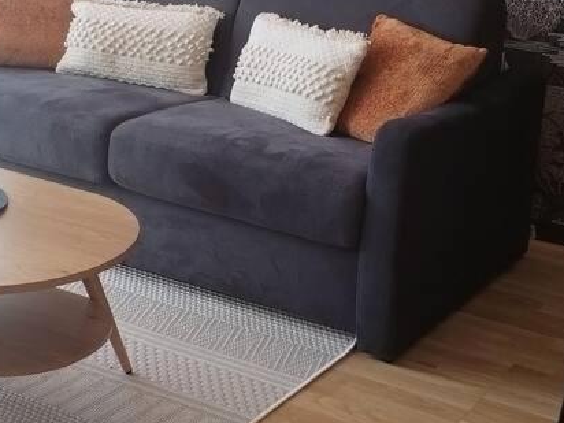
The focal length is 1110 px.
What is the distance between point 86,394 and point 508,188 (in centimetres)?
142

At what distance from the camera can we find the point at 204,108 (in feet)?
11.1

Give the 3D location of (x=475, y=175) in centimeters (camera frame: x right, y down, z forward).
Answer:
(54, -10, 309)

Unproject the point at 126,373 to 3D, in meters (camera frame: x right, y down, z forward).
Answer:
(-0.38, 0.40, 2.77)

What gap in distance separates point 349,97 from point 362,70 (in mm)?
92

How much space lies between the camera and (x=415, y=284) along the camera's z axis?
9.49 feet

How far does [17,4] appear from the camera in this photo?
3822mm

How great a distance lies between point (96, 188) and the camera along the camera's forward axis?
10.9 feet

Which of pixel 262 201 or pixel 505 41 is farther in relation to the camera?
pixel 505 41

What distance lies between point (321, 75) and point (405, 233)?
24.9 inches

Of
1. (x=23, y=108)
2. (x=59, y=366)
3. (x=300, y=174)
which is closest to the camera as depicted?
(x=59, y=366)

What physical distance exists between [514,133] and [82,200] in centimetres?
132

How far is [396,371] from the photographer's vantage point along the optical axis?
112 inches

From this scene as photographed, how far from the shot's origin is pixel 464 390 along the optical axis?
9.11ft

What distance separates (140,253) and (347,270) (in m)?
0.71

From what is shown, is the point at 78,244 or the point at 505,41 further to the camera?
the point at 505,41

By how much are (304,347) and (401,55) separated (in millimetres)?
892

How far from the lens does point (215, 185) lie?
9.88ft

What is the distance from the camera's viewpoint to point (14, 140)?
3.41 meters

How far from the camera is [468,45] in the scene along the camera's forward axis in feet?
10.7

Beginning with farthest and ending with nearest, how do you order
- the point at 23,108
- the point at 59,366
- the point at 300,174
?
the point at 23,108
the point at 300,174
the point at 59,366

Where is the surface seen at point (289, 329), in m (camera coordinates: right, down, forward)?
(0.02, 0.32, 3.03)
